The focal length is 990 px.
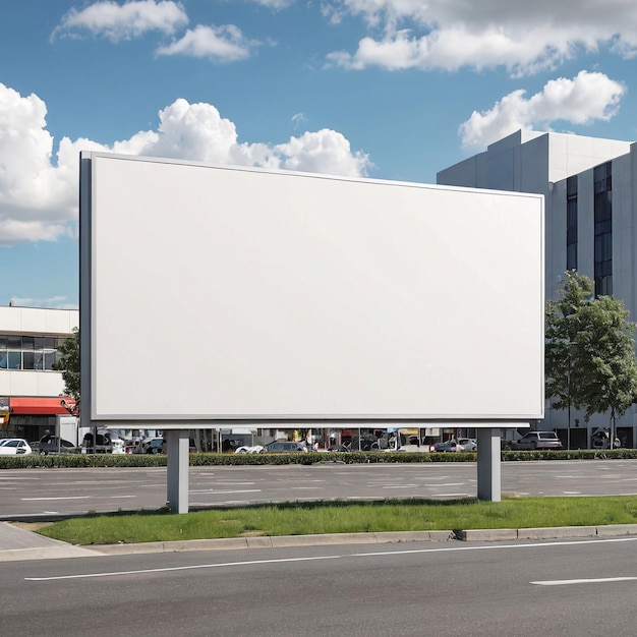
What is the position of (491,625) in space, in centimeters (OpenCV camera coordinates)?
(144, 255, 826)

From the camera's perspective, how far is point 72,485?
30.3 m

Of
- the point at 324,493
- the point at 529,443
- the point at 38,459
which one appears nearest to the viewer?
the point at 324,493

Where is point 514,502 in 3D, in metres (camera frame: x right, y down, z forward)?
(4.00, 3.75, 20.31)

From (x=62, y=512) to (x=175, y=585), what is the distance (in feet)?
36.3

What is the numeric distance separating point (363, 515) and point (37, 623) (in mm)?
9443

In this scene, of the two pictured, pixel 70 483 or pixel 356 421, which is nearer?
pixel 356 421

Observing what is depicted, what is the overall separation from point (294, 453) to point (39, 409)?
100ft

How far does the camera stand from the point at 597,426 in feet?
246

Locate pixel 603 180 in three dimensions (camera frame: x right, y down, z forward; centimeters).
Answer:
(2235, -1080, 7781)

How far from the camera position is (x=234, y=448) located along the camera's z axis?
7012 cm

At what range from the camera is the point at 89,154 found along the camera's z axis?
685 inches

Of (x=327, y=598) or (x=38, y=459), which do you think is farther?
(x=38, y=459)

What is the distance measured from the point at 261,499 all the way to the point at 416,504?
5780 mm

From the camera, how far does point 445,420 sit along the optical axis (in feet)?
65.9

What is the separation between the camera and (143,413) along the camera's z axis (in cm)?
1767

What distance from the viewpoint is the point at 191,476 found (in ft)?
118

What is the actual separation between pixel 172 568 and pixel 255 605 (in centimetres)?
315

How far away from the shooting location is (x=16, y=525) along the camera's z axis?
692 inches

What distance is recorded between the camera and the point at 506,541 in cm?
1544

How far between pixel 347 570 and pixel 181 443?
7.26 m

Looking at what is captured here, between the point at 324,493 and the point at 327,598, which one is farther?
the point at 324,493

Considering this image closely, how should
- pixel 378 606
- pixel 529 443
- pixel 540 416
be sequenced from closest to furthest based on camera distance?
pixel 378 606 < pixel 540 416 < pixel 529 443
